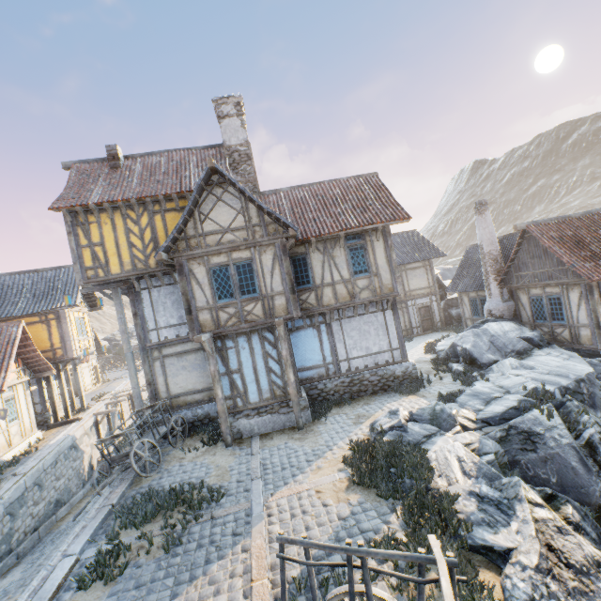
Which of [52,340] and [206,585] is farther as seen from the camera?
[52,340]

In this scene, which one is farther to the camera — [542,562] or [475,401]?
[475,401]

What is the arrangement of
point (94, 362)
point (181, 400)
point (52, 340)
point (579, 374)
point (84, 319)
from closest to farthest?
point (579, 374), point (181, 400), point (52, 340), point (84, 319), point (94, 362)

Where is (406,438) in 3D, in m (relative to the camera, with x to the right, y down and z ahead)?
(2.89, 3.77, 8.23)

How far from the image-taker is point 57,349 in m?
18.1

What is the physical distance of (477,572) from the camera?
4484mm

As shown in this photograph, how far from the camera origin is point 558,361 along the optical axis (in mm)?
12148

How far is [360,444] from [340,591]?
16.8ft

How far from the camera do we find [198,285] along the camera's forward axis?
11.0 meters

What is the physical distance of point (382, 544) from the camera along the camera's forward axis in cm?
521

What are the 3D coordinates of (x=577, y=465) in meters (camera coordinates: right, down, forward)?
(6.41, 3.82, 6.97)

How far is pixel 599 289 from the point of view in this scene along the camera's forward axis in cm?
1249

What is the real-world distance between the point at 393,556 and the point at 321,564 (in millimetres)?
857

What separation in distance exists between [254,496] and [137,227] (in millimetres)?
10841

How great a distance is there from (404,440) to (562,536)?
3.76 m

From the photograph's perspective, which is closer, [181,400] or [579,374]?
[579,374]

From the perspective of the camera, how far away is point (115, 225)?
1225cm

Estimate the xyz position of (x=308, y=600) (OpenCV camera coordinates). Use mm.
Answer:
(124, 4645, 4652)

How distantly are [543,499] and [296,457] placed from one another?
19.2 feet

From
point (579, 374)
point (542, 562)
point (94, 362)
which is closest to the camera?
point (542, 562)

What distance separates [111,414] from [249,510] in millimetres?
20785

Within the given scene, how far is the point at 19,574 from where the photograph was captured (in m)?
9.21

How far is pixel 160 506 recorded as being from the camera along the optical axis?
309 inches
